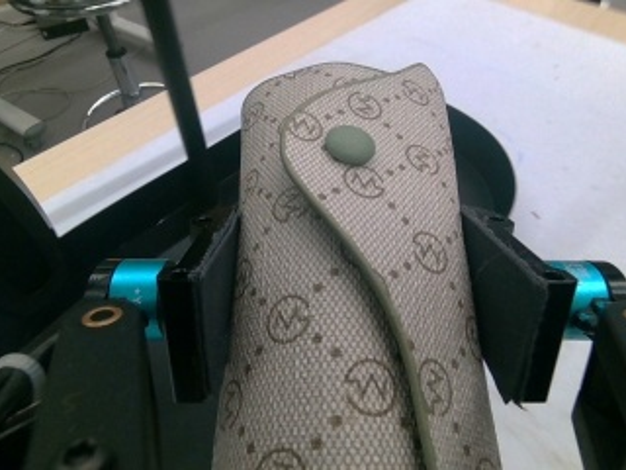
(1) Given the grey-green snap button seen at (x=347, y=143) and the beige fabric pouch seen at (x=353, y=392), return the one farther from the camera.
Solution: The grey-green snap button
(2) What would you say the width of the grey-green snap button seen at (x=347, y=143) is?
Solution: 1.1 centimetres
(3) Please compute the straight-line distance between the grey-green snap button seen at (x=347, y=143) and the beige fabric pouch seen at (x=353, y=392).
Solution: 5.2 centimetres
